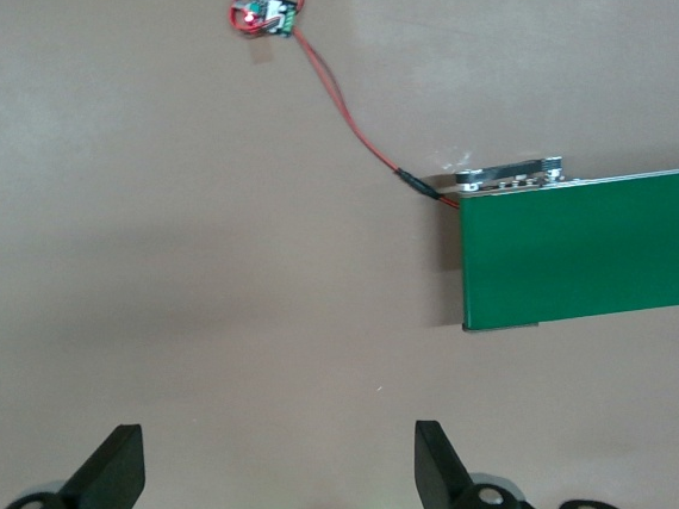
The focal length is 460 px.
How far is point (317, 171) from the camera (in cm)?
53.2
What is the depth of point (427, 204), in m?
0.544
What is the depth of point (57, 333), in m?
0.579
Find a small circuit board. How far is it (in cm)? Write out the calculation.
Location: (272, 12)
Edges: (239, 4), (295, 21)
Span in pixels = √((295 - 239)² + (21 - 4)²) = 59 px
Actual span ≈ 6.1 cm
Distance from the camera = focal length × actual span / span in pixels = 460 × 6.1 / 59 = 47.6 cm
